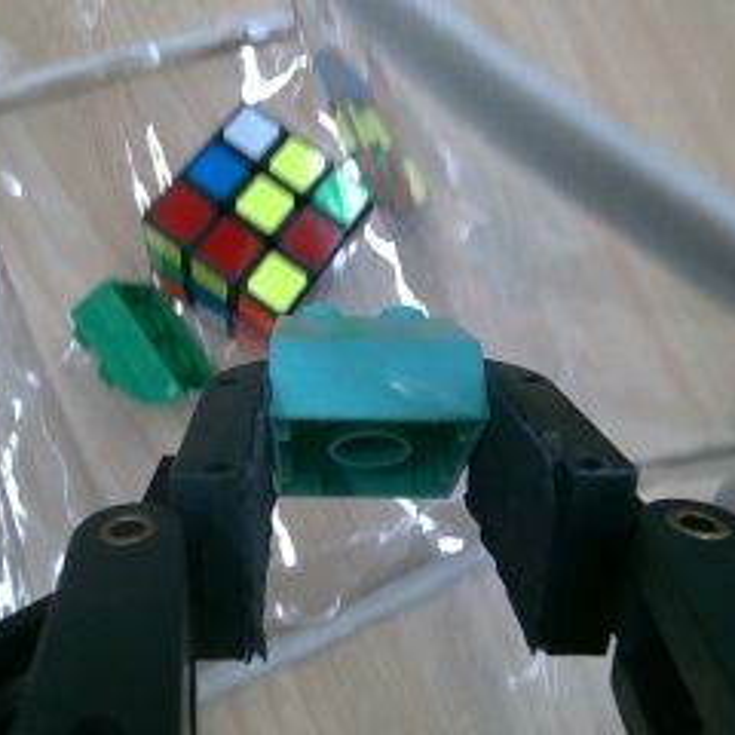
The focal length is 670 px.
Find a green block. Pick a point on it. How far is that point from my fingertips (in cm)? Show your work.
Where the fingertips would meet: at (370, 407), depth ≈ 11.2 cm
Green block: at (130, 329), depth ≈ 21.8 cm
Forward = object depth − fingertip depth = 21.8 − 11.2 = 10.6 cm
Right of the fingertips ≈ -7.0 cm
Down from the fingertips ≈ -1.9 cm
Total distance = √(forward² + right² + down²) = √(10.6² + (-7.0)² + (-1.9)²) = 12.8 cm
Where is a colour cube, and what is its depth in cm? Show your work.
Location: (252, 222)
Edge pixels: (181, 173), (317, 277)
Apparent size = √((317 − 181)² + (277 − 173)²) = 171 px
True size ≈ 5.4 cm
Distance from the camera = focal length × true size / apparent size = 670 × 5.4 / 171 = 21.2 cm
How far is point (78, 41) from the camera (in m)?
0.278
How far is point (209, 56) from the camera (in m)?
0.284
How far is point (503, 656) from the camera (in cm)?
24.7
